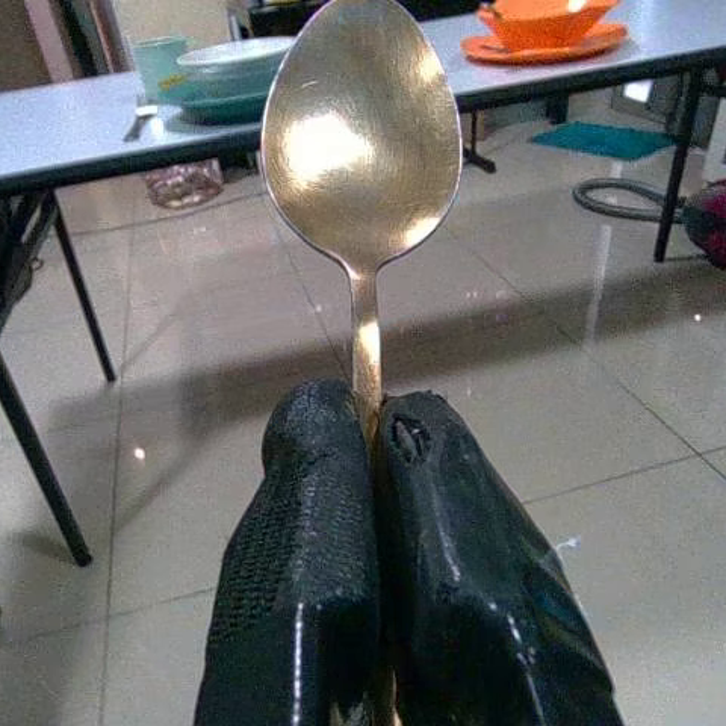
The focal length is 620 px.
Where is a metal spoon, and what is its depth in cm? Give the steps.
Location: (359, 138)
Endpoints: (302, 239), (458, 176)
Apparent size = √((458 - 302)² + (239 - 176)²) = 168 px
Physical size ≈ 3.2 cm
Depth = focal length · physical size / apparent size = 620 · 3.2 / 168 = 11.8 cm
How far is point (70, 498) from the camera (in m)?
1.101
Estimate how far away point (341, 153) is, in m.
0.118
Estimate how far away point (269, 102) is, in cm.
12.1
